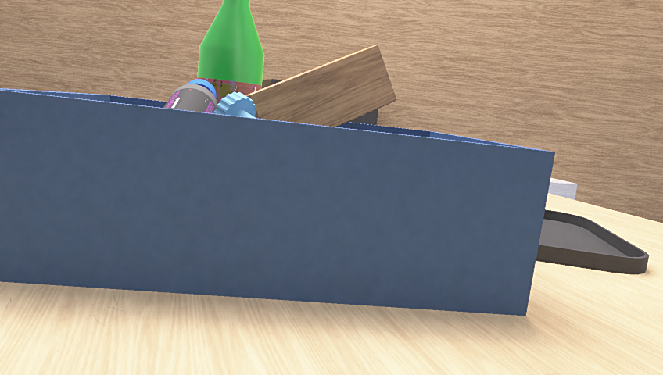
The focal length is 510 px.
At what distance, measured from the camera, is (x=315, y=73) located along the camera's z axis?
475 mm

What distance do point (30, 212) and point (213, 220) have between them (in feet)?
0.368

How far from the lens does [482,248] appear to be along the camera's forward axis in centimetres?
35.7

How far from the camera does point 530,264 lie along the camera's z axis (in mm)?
363

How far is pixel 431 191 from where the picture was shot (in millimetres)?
346

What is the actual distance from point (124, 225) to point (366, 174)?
0.160 meters

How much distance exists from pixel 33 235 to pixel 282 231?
0.513 ft

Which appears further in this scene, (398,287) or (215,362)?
(398,287)

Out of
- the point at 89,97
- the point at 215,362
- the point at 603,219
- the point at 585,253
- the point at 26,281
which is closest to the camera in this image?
the point at 215,362

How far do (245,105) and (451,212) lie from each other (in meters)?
0.195

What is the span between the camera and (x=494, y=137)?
9.324ft

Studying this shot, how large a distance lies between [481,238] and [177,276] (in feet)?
0.685

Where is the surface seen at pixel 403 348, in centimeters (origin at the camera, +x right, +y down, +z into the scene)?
(4.1, 9.3, 29.4)

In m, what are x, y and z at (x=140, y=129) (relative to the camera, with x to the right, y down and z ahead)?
(-0.119, -0.036, 0.318)

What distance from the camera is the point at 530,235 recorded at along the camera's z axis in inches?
14.16

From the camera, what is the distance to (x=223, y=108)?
0.417m

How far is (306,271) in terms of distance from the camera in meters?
0.345

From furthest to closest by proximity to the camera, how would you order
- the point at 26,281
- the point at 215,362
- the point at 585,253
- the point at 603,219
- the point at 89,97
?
1. the point at 603,219
2. the point at 585,253
3. the point at 89,97
4. the point at 26,281
5. the point at 215,362

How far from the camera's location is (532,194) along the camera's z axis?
355 millimetres

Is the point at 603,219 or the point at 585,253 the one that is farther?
the point at 603,219

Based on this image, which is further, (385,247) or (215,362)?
(385,247)

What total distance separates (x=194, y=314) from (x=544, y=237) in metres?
0.493

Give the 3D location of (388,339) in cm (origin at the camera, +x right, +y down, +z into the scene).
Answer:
(3.4, 9.1, 30.4)
